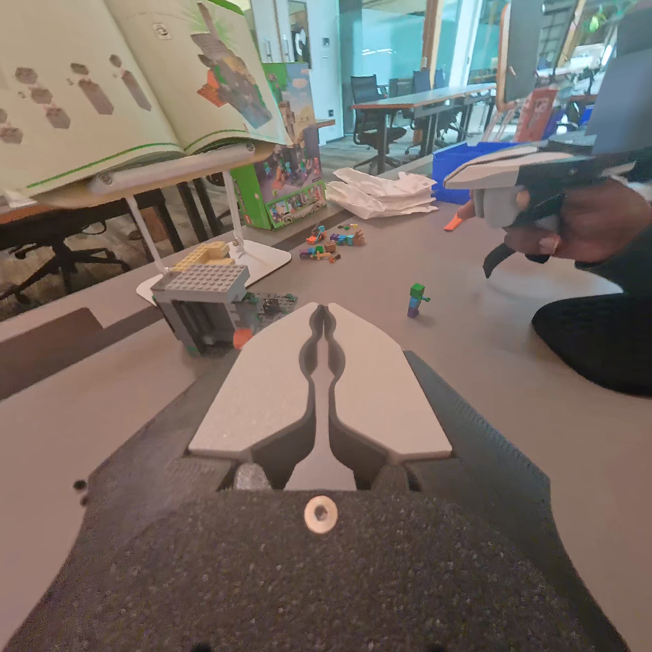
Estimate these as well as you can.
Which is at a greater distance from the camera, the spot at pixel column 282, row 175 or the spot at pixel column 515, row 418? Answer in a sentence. As for the spot at pixel column 282, row 175 and the spot at pixel column 515, row 418, the farther away is the spot at pixel column 282, row 175.
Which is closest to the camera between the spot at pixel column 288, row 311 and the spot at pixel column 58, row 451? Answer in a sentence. Comparing the spot at pixel column 288, row 311 with the spot at pixel column 58, row 451, the nearer to the camera is the spot at pixel column 58, row 451.
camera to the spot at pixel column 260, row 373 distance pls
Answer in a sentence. In camera coordinates, the spot at pixel column 260, row 373 has a depth of 8.5 centimeters.
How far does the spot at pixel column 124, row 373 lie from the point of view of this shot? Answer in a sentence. The camera sees the spot at pixel column 124, row 373 at a depth of 31.1 centimeters.
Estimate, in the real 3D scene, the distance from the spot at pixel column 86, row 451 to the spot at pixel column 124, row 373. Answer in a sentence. The distance of the spot at pixel column 86, row 451 from the spot at pixel column 124, row 373 is about 9.1 centimeters.
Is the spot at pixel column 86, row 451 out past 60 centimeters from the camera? No.
